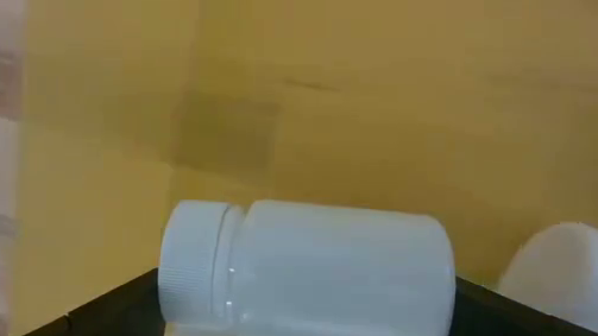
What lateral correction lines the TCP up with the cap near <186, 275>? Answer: 27 mm left to line up with the cap near <186, 275>.
